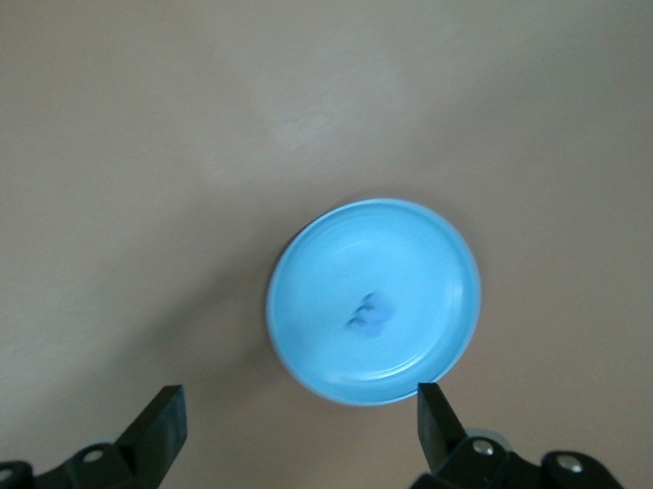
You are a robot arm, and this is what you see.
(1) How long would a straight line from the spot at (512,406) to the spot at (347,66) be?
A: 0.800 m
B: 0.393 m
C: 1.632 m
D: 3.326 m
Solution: B
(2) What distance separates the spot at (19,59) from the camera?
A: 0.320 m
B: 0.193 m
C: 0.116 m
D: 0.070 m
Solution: A
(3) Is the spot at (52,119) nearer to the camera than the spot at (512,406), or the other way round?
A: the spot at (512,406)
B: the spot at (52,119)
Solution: B
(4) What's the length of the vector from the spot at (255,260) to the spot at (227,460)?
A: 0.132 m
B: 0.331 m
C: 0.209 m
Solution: C
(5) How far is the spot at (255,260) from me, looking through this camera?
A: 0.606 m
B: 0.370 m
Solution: B
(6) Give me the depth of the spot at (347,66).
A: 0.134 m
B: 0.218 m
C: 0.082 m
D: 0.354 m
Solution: D
